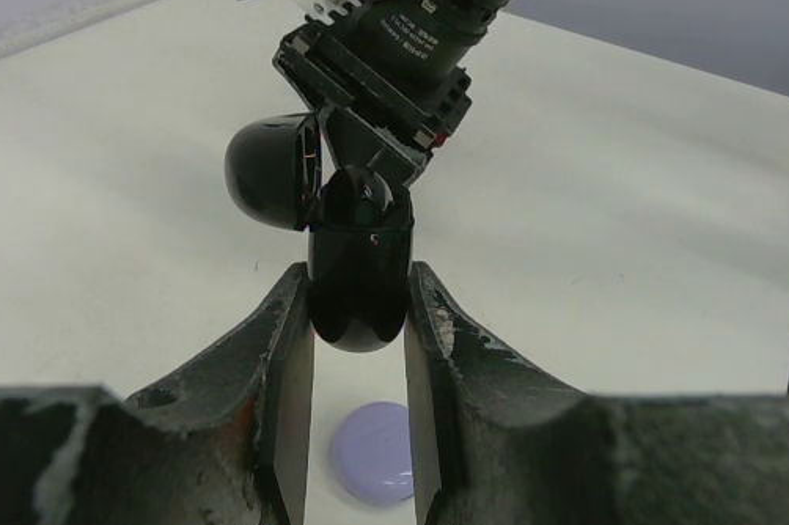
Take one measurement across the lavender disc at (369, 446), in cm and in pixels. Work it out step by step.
Actual size ≈ 4.5 cm
Endpoints: (367, 405), (374, 505)
Size in pixels = √((374 − 367)² + (505 − 405)²) = 100 px
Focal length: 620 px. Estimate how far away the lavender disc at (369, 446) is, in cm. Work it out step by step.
Distance = focal length × actual size ÷ size in pixels = 620 × 4.5 ÷ 100 = 27.9 cm
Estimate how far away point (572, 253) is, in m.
0.425
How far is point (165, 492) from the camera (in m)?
0.045
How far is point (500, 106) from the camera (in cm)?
57.6
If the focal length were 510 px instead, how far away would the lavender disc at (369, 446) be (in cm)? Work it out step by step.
Distance = focal length × actual size ÷ size in pixels = 510 × 4.5 ÷ 100 = 22.9 cm
